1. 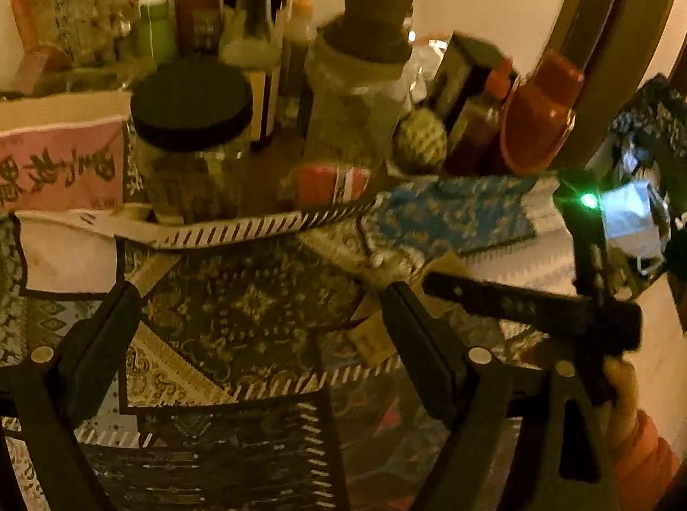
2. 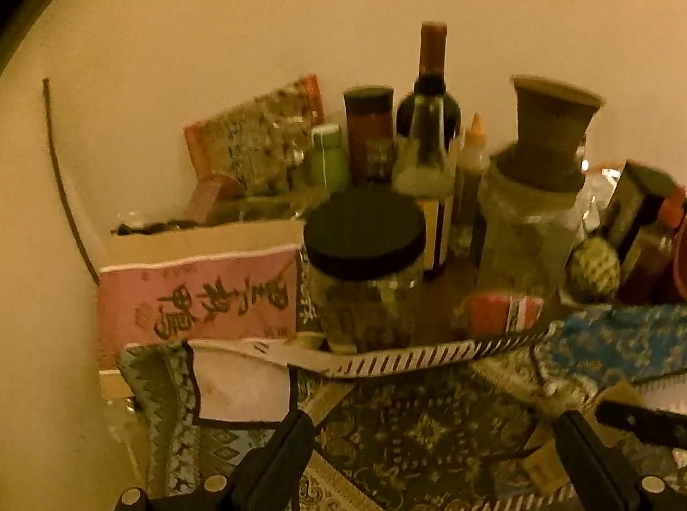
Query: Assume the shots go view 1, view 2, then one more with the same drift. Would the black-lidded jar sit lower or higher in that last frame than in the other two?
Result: Lower
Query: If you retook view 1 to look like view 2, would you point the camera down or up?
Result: Up
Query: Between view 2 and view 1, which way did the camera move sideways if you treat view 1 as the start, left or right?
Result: Left
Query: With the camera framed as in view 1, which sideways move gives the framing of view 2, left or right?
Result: Left
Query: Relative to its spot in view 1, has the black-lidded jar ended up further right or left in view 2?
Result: Right
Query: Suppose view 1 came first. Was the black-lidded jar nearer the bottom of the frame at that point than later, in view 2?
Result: No
